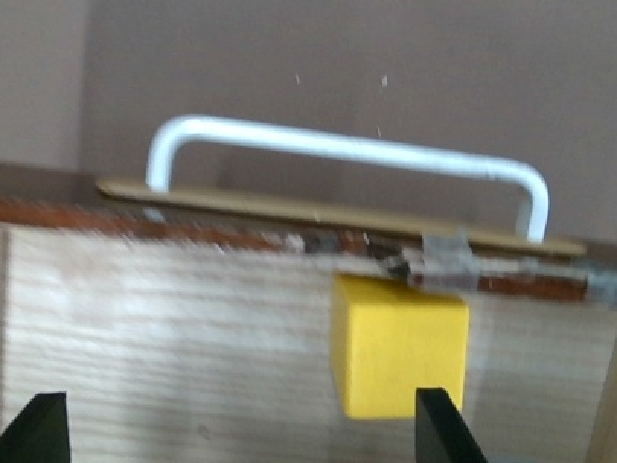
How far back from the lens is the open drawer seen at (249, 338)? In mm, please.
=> The camera is 287 mm from the open drawer seen at (249, 338).
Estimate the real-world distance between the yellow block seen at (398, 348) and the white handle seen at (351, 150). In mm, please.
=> About 78 mm, straight-line.
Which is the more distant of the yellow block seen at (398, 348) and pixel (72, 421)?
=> I think pixel (72, 421).
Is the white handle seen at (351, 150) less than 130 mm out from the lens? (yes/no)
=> No.
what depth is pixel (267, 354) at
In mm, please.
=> I'd estimate 290 mm.
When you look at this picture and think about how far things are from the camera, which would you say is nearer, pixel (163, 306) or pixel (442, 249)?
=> Going with pixel (442, 249).
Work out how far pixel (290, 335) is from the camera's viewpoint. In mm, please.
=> Around 288 mm.
